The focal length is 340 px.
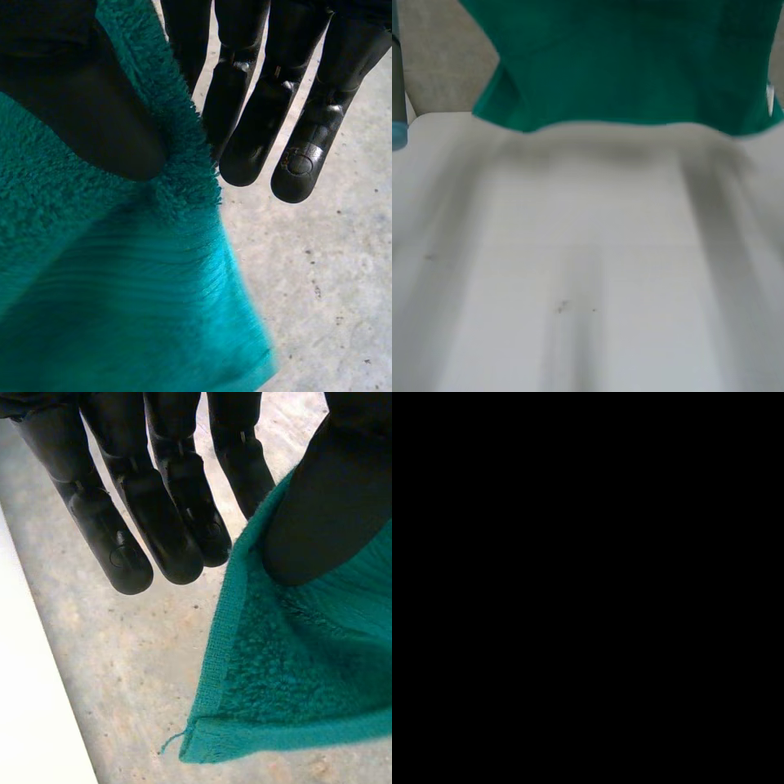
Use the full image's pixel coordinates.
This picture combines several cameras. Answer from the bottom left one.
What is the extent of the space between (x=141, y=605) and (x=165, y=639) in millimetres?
92

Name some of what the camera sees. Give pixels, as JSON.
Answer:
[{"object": "towel", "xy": [377, 654]}]

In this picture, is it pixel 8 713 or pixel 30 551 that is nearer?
pixel 8 713

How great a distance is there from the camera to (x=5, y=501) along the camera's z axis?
929mm

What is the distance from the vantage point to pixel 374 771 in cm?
45.6

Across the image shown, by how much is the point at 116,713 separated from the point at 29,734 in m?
0.140

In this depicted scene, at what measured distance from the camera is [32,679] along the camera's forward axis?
24.09 inches

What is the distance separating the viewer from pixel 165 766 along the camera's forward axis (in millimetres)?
554

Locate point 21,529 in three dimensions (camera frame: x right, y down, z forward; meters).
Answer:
(-0.431, -0.146, 0.877)

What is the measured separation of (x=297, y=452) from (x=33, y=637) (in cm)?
65.3

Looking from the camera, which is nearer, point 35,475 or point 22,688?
point 22,688

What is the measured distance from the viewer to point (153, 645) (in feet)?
2.119

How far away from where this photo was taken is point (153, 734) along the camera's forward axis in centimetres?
58.0

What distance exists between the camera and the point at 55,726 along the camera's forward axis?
1.933ft

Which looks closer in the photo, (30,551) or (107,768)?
(107,768)

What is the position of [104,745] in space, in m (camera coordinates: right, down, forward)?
(-0.156, 0.272, 0.602)

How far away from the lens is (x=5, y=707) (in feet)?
1.723

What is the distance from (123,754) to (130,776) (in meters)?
0.036
